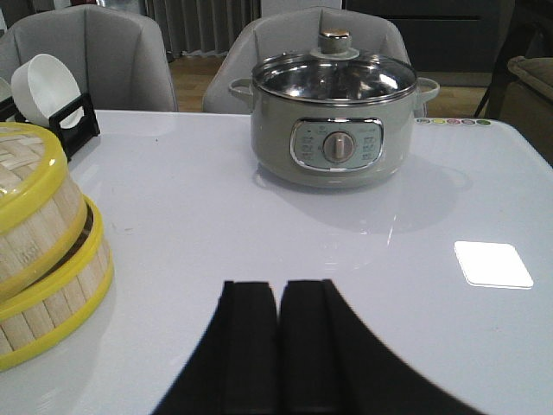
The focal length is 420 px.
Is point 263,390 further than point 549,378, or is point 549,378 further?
point 549,378

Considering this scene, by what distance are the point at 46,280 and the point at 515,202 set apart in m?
0.58

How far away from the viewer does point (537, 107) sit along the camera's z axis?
4.574 feet

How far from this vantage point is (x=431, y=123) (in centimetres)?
82.0

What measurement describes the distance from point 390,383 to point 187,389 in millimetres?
35

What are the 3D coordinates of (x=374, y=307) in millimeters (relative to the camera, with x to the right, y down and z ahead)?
(100, 109, 424)

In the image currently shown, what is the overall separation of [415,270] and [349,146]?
0.564ft

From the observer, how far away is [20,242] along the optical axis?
34.7cm

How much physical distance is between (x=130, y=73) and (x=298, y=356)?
0.97 metres

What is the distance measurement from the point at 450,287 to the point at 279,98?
30.3cm

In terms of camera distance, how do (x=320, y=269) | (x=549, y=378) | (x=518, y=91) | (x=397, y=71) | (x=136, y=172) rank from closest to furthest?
(x=549, y=378) → (x=320, y=269) → (x=397, y=71) → (x=136, y=172) → (x=518, y=91)

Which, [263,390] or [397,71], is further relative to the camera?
[397,71]

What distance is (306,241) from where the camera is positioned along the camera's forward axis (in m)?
0.52

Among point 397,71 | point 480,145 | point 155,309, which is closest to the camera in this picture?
point 155,309

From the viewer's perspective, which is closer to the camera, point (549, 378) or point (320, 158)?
point (549, 378)

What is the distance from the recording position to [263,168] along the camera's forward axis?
676mm

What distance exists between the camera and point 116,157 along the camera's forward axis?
708 millimetres

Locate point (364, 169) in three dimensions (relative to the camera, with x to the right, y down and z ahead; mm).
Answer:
(121, -38, 569)

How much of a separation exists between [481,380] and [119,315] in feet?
1.10

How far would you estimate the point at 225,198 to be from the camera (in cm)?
60.4

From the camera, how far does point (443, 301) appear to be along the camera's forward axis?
433mm

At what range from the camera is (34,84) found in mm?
682

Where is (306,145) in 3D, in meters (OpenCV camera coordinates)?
(0.043, -0.068, 0.553)
